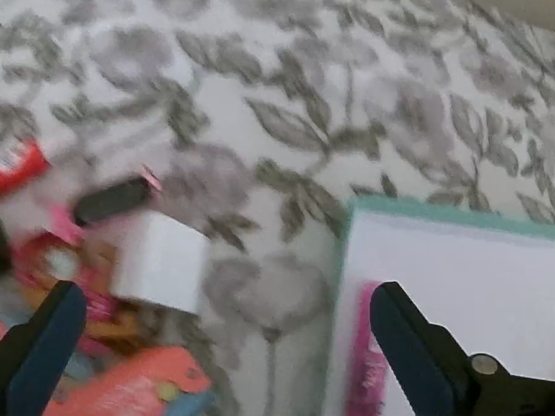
<question>Is the width of the white charger block at (159, 269) larger than 28 mm? True or false?</question>
<answer>true</answer>
<question>Taking the white charger block at (159, 269) as the reference, is the floral cloth at (276, 87) closer or farther from the camera's point of view?</question>
<answer>farther</answer>
<question>With the floral cloth at (276, 87) as the goal, is the required motion of the white charger block at (159, 269) to the left or to the right in the image?</question>
<answer>right</answer>
<question>Starting from the white charger block at (159, 269), which way in the image do you go to reach the floral cloth at (276, 87): up or down?</question>
<answer>up</answer>
